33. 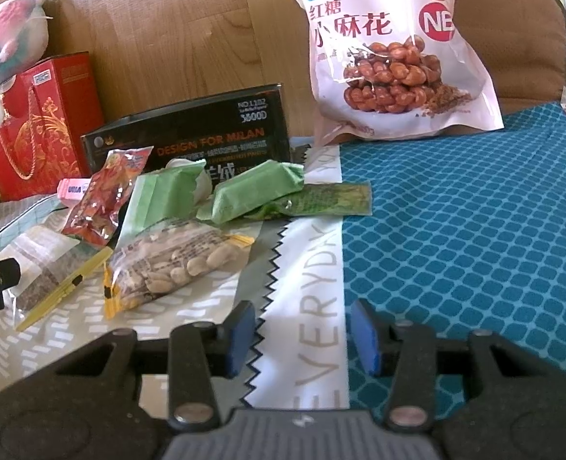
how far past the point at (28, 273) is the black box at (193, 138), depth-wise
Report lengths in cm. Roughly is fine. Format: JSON {"estimate_cm": 11}
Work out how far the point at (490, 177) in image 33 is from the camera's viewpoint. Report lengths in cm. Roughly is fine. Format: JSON {"estimate_cm": 24}
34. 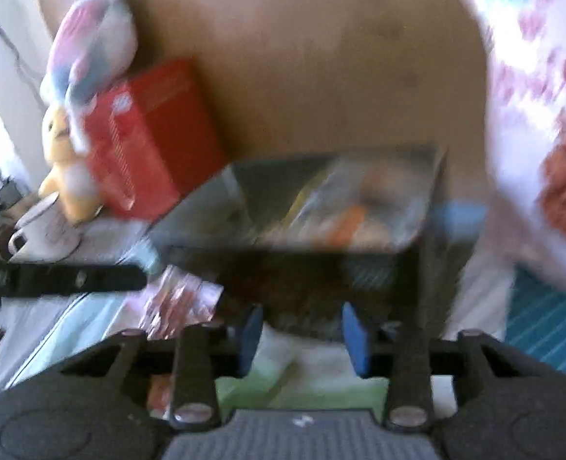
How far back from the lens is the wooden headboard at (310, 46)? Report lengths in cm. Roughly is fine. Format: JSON {"estimate_cm": 32}
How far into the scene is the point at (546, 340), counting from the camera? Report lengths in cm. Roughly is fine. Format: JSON {"estimate_cm": 16}
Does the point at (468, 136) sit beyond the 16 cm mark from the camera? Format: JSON {"estimate": true}
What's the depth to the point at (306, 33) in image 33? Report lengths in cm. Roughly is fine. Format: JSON {"estimate_cm": 43}
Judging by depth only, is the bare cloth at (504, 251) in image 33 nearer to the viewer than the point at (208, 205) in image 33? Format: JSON {"estimate": true}
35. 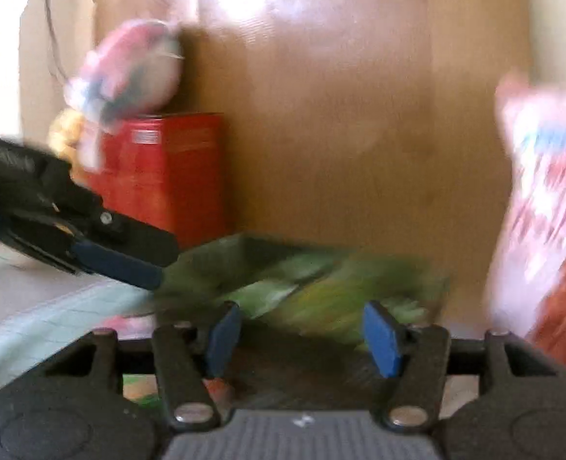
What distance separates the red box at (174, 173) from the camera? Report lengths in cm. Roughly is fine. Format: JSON {"estimate_cm": 39}
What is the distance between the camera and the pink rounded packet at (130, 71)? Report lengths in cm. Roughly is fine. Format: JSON {"estimate_cm": 38}
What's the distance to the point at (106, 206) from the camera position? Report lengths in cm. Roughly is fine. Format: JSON {"estimate_cm": 48}
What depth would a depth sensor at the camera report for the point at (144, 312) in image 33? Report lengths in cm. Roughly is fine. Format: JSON {"estimate_cm": 18}
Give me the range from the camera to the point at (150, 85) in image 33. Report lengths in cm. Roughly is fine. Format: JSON {"estimate_cm": 49}
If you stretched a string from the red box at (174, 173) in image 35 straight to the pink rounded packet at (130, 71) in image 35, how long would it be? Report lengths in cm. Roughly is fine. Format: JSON {"estimate_cm": 14}
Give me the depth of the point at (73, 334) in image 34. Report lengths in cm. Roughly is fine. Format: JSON {"estimate_cm": 32}
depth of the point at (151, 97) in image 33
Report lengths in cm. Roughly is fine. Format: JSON {"estimate_cm": 50}
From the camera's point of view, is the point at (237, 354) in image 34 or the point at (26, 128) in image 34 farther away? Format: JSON {"estimate": "point at (26, 128) in image 34"}
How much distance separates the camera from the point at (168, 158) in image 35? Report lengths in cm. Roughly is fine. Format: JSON {"estimate_cm": 38}
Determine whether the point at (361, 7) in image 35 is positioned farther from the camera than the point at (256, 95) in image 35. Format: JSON {"estimate": false}
